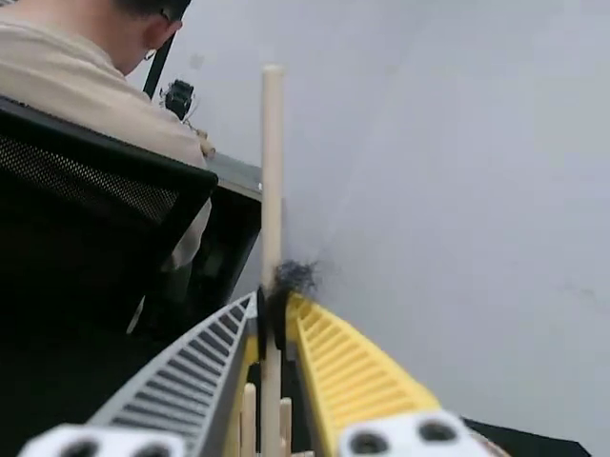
Guess how far pixel (585, 364) is from the lens. (Unit: centimetres)
Answer:
The camera's distance to pixel (585, 364) comes out to 74.4 cm.
Compared with pixel (558, 286), is pixel (318, 177) farther from the camera? (Y/N)
Answer:
Y
I'm trying to tell which is farther from the camera, pixel (58, 394) or pixel (544, 175).
Answer:
When pixel (58, 394) and pixel (544, 175) are compared by camera distance, the farther is pixel (544, 175).
Tell me how much more distant pixel (300, 251) is than pixel (389, 312). (Unit: centimetres)
Answer:
Along the optical axis, pixel (300, 251) is offset behind pixel (389, 312) by 64.4 cm.
how far pixel (58, 394) from pixel (389, 312)
(Unit: centimetres)
Answer:
In the real scene, pixel (58, 394) and pixel (389, 312) are separated by 105.6 cm, point to point.
